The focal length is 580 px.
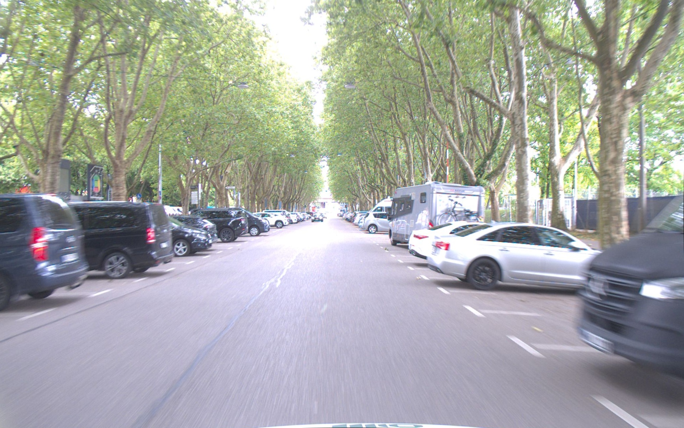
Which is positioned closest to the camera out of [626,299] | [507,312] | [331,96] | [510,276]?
[626,299]

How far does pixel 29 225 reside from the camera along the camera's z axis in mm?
9591

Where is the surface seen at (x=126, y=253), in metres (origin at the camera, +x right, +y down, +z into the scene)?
(-5.61, 1.03, 14.60)

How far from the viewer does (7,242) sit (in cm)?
943

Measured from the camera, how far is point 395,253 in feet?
75.8

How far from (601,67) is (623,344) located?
1237 centimetres

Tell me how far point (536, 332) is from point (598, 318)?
200 centimetres

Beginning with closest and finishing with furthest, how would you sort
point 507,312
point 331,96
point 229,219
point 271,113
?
1. point 507,312
2. point 229,219
3. point 271,113
4. point 331,96

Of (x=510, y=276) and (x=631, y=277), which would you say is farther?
(x=510, y=276)

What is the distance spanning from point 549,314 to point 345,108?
45140 millimetres

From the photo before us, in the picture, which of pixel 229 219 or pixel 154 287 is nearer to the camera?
pixel 154 287

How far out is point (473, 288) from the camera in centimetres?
1240

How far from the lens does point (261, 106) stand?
166ft

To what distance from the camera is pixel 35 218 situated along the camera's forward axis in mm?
9416

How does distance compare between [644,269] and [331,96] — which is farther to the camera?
[331,96]

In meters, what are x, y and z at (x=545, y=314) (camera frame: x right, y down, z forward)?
(3.26, 1.62, 9.47)

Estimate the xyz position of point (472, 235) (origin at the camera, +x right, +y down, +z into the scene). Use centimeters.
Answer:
(272, 51, 1252)

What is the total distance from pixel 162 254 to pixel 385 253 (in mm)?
9988

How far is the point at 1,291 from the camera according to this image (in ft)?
31.2

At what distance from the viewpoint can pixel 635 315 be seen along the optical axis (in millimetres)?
5046

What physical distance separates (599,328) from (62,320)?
293 inches

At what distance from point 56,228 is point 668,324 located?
30.9 ft

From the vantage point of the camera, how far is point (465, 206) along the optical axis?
23263 mm
